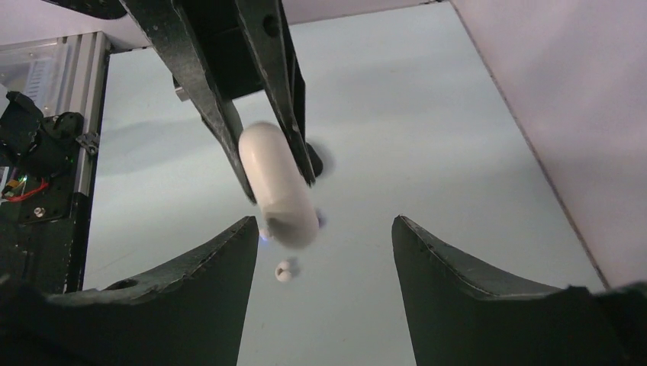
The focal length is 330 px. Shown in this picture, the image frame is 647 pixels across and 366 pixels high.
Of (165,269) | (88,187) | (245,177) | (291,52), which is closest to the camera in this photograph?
(165,269)

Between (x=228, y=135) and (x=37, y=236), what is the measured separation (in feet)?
1.65

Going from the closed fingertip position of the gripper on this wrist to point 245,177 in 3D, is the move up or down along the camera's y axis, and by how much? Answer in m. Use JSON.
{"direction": "up", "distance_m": 0.021}

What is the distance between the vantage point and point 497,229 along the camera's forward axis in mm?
477

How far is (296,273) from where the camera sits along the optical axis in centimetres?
45.6

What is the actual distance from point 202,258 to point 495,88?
633 mm

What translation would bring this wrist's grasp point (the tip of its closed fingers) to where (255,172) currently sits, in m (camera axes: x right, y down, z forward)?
(-0.032, -0.023, 0.003)

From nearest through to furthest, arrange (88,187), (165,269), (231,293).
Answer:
(165,269) < (231,293) < (88,187)

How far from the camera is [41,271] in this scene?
461 millimetres

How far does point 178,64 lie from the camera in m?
0.15

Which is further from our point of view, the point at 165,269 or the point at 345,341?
the point at 345,341

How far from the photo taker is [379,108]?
574 mm

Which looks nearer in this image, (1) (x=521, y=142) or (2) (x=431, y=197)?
(2) (x=431, y=197)

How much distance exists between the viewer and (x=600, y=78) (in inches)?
15.84

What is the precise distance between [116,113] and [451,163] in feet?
1.93

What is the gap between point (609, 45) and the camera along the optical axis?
1.264ft

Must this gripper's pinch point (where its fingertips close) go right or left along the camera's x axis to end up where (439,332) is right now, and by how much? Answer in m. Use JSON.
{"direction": "right", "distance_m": 0.031}

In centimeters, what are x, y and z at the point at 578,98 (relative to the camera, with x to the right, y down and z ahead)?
(34.0, -11.5, 43.7)

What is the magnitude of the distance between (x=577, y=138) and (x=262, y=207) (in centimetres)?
48.4

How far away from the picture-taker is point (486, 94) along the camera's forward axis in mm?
584

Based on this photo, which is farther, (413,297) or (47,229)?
(47,229)

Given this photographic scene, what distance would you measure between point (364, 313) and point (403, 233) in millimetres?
341

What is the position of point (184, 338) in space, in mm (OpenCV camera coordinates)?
(-31, 34, 72)

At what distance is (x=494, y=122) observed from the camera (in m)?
0.56

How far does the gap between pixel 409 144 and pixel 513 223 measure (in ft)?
0.64

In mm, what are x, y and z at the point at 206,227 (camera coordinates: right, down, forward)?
(-178, 64, 488)

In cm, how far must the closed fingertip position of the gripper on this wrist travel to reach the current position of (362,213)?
34.7
